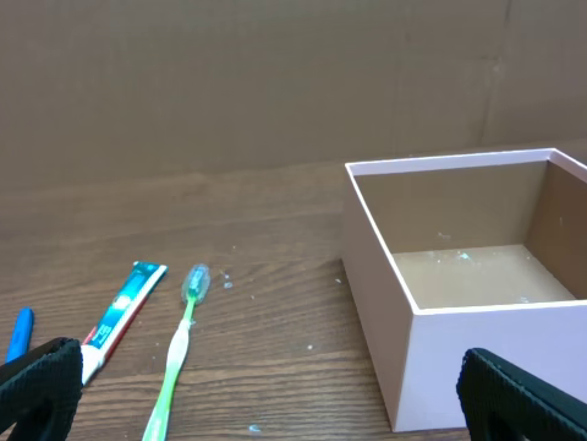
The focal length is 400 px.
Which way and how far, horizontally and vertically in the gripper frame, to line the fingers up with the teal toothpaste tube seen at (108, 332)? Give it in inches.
left by 4.9, then down by 5.6
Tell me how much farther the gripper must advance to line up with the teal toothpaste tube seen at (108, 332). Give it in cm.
16.9
